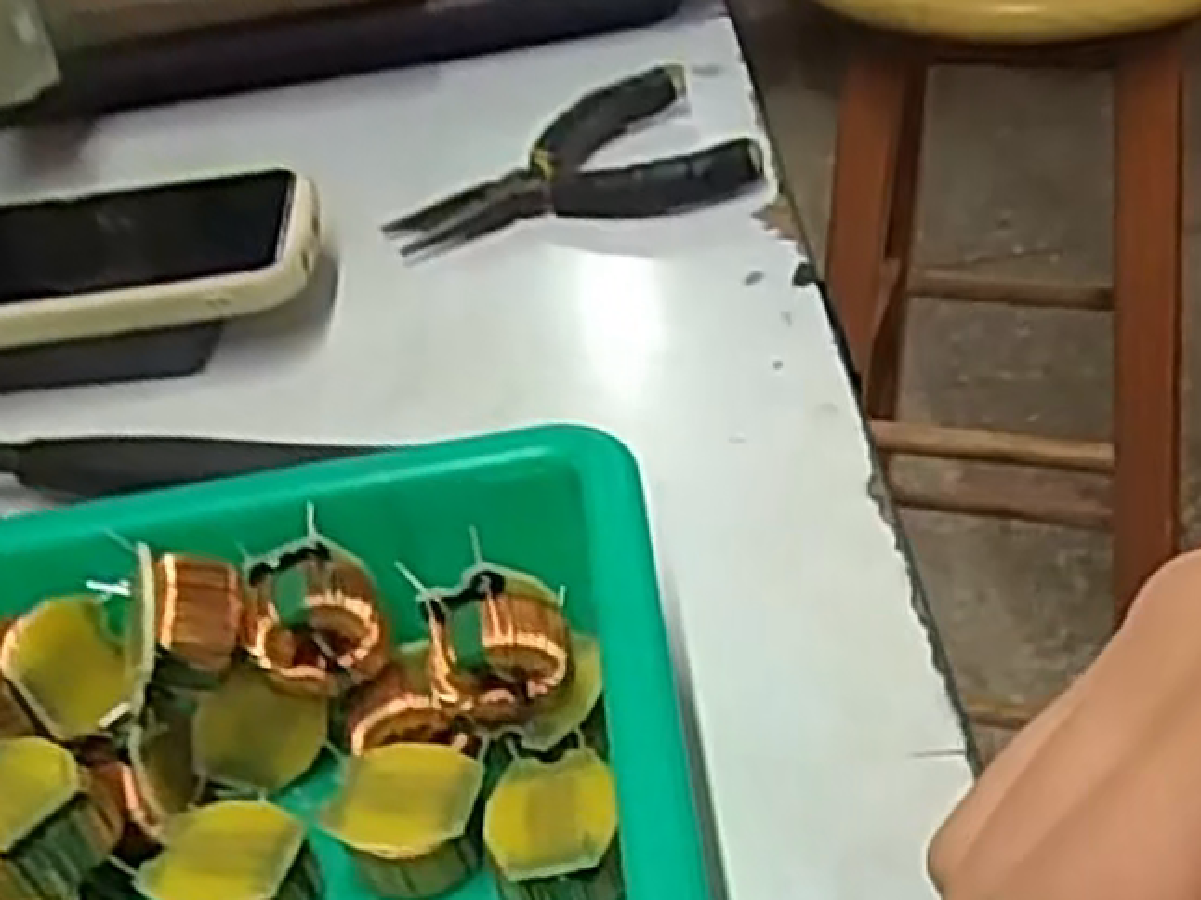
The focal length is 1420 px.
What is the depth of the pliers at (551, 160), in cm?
50.7
